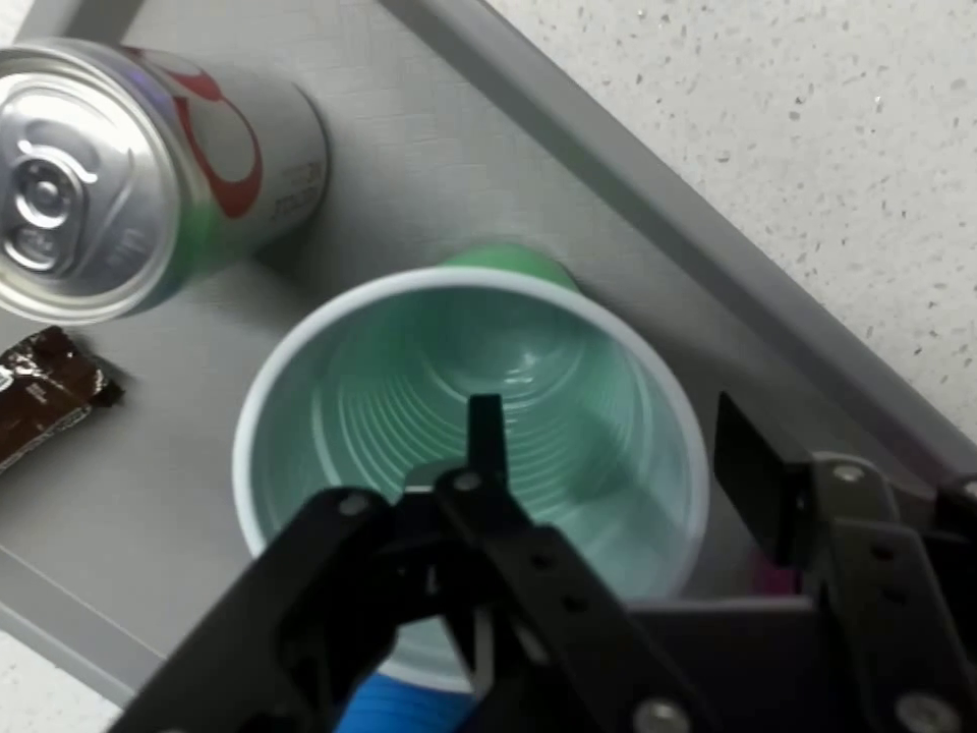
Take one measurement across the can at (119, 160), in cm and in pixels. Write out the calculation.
Physical size: about 5.7 cm
Opposite edges: (96, 322), (136, 49)
Size in pixels = sqrt((136 - 96)^2 + (322 - 49)^2) = 276 px
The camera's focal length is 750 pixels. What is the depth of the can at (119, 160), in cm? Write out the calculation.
Distance = focal length * physical size / size in pixels = 750 * 5.7 / 276 = 15.5 cm
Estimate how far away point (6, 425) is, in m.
0.26
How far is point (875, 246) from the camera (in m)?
0.24
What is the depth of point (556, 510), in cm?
20.7
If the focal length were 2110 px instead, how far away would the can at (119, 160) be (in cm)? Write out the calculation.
Distance = focal length * physical size / size in pixels = 2110 * 5.7 / 276 = 43.6 cm
